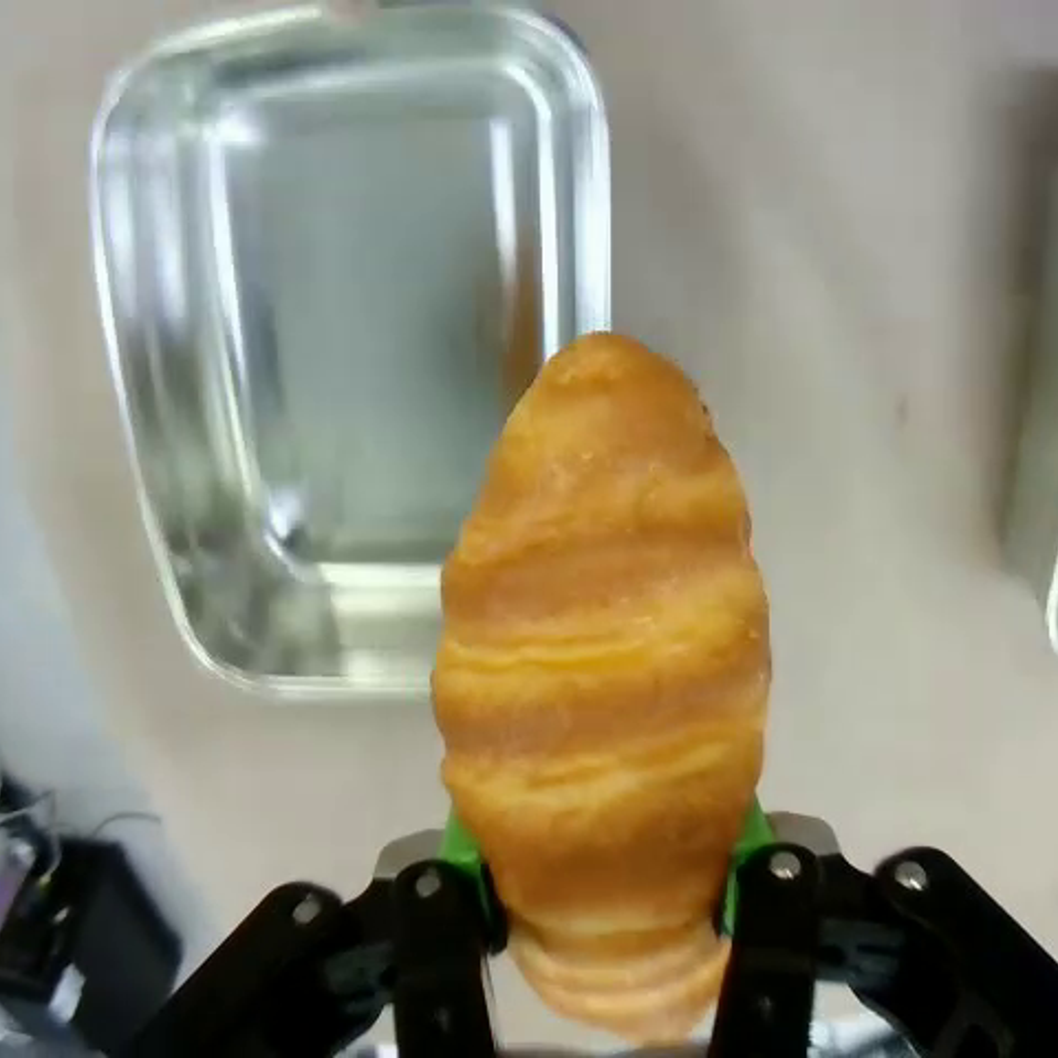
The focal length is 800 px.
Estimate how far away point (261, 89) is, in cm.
20.1
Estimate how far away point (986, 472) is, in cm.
26.0
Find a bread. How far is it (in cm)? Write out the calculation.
Pixel: (602, 671)
Opposite edges: (436, 670), (765, 702)
Size in pixels = √((765 − 436)² + (702 − 670)²) = 331 px
Real size ≈ 4.7 cm
Distance from the camera = focal length × real size / size in pixels = 800 × 4.7 / 331 = 11.4 cm
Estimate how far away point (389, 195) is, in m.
0.222
